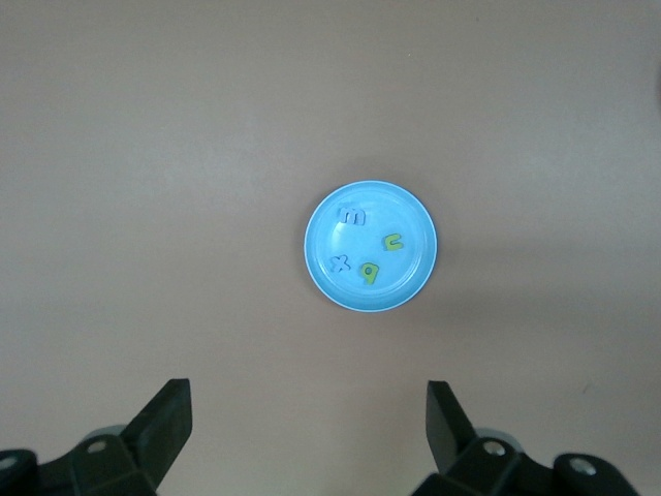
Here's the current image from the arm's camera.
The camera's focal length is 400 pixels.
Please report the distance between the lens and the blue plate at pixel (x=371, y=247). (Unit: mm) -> 625 millimetres
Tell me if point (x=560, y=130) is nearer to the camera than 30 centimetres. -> no
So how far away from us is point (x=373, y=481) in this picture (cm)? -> 67.6 centimetres
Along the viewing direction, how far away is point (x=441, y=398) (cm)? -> 13.3 centimetres
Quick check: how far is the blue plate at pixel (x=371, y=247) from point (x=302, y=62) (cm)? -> 29.8 centimetres
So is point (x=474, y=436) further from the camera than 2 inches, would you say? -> yes
